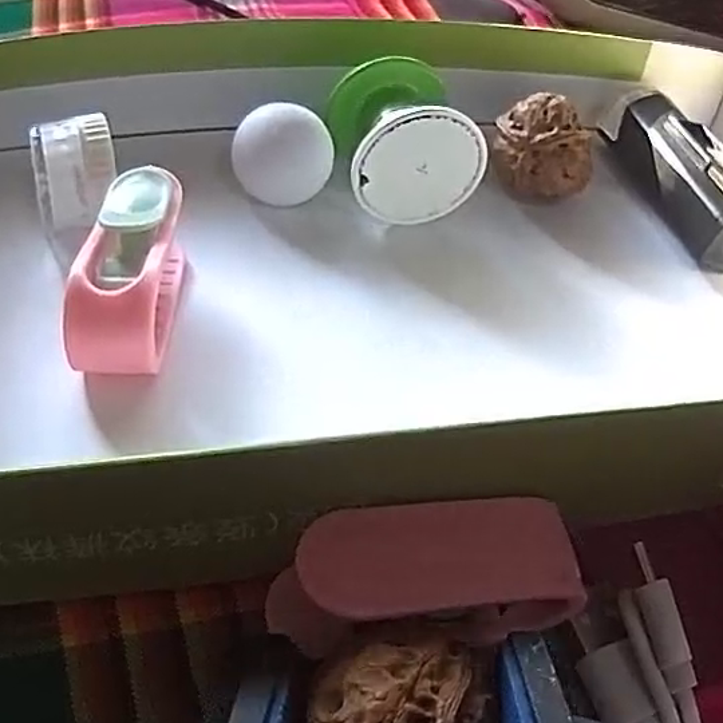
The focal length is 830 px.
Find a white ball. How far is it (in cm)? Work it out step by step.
Pixel: (283, 154)
Opposite edges: (230, 155), (334, 155)
Size in the image = 334 - 230 = 104 px
Actual size ≈ 2.5 cm
Depth = focal length · actual size / size in the image = 830 · 2.5 / 104 = 20.0 cm
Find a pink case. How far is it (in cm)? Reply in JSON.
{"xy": [437, 569], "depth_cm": 11.9}
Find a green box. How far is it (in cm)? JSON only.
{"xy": [263, 505], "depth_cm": 11.9}
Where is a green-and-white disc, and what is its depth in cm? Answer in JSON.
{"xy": [417, 164], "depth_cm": 18.7}
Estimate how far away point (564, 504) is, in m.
0.141
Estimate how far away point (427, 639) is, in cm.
11.2
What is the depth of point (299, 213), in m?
0.199
